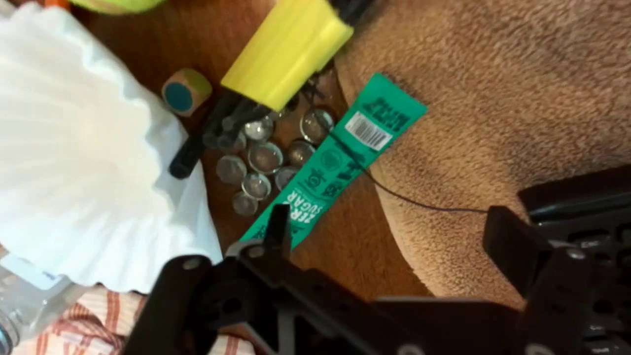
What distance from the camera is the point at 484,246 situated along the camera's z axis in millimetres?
160

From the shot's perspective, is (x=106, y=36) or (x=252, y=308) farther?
(x=106, y=36)

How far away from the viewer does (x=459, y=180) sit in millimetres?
193

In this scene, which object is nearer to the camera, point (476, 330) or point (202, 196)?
point (476, 330)

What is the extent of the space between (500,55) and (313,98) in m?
0.092

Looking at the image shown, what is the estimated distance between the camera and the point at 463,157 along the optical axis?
18.6 centimetres

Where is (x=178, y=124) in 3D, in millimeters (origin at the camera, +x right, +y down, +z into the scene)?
(-75, -29, 195)

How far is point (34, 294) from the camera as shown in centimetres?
19.6

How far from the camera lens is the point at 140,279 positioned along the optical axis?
0.692 ft

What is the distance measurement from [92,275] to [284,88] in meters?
0.156

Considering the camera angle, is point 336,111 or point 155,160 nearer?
point 155,160

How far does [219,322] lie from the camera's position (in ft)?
0.363

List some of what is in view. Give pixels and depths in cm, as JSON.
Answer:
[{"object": "white ruffled paper filter", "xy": [98, 148], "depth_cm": 22.4}, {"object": "small block", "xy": [184, 93], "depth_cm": 18.9}, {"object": "green packet", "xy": [321, 182], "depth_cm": 19.1}, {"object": "tan blanket", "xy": [493, 98], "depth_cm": 17.1}, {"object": "table", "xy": [360, 252], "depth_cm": 23.4}]

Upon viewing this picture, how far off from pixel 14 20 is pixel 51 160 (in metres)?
0.079

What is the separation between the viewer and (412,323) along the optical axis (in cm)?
8.7

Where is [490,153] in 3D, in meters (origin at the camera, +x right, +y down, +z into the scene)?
(0.086, -0.013, 0.182)

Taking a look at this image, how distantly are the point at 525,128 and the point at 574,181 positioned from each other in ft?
0.105

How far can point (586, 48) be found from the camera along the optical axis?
0.510ft
